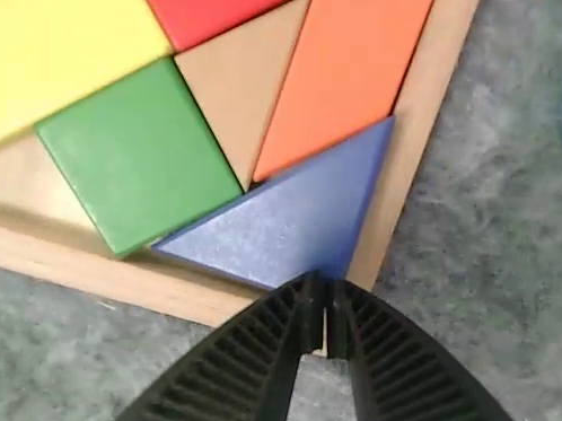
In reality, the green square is 0.036 m wide.
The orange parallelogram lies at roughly 0.117 m from the camera.
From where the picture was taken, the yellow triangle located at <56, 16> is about 0.114 m away.
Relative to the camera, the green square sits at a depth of 0.120 m.
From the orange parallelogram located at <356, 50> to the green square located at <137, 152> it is 0.056 m.
